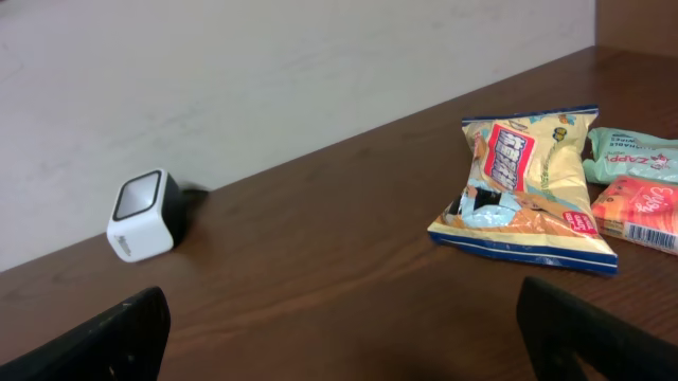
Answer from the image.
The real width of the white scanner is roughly 10.7 cm.
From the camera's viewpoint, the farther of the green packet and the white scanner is the white scanner.
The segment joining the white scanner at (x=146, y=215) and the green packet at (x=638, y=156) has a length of 54.8 cm.
